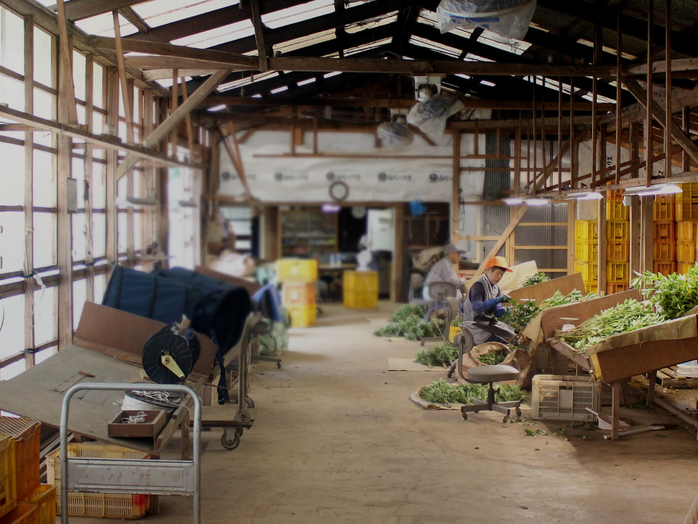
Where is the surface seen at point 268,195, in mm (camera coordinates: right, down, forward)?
(-278, -231, 2481)

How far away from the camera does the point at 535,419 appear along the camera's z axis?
293 inches

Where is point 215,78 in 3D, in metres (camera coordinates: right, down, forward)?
(-1.49, -2.04, 8.01)

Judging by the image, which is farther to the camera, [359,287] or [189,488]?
[359,287]

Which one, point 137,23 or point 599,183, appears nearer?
point 137,23

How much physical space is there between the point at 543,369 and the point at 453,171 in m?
6.17

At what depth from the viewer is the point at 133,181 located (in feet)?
30.9

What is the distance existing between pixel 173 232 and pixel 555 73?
15.5 ft

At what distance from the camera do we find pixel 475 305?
8.76m

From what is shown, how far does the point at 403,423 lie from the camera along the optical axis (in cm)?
740

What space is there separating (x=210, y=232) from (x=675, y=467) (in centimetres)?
543

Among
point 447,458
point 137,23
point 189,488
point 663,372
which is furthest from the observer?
point 663,372

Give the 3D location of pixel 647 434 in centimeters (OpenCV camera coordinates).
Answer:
(283, 164, 686)

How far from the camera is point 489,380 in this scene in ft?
23.9

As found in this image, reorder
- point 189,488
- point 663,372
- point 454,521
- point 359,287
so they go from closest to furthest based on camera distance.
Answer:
point 189,488
point 454,521
point 663,372
point 359,287

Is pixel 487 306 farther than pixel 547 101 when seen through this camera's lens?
No

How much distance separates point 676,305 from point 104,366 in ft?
16.7

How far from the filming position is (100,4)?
614 cm

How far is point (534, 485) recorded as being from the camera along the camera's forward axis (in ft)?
18.4

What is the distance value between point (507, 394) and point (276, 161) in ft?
13.9

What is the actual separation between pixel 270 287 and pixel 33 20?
5.98 m

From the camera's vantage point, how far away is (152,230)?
1004 centimetres

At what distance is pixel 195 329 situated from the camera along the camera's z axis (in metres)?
2.30
